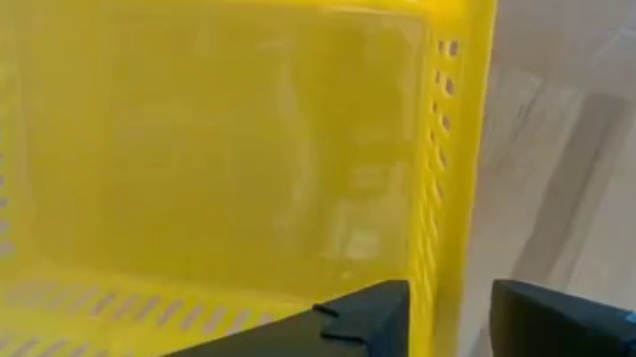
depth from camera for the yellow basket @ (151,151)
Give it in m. 0.173
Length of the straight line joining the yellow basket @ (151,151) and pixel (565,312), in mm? 132
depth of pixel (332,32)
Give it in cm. 15.0
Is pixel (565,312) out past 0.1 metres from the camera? nope
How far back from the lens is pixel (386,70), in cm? 14.8
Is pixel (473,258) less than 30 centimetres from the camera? yep
